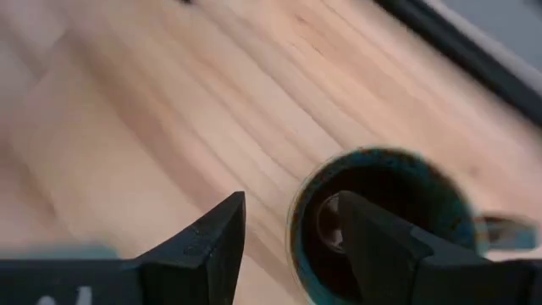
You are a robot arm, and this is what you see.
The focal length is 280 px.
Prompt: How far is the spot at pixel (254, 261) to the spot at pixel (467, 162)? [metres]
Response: About 0.21 m apart.

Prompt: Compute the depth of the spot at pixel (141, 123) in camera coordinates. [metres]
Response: Close to 0.29 m.

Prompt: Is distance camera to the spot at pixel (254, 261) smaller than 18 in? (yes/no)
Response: Yes.

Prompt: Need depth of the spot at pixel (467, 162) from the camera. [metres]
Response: The spot at pixel (467, 162) sits about 0.25 m away.

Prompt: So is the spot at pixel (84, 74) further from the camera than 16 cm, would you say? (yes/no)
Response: Yes.

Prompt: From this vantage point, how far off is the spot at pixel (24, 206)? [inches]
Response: It's 11 in away.

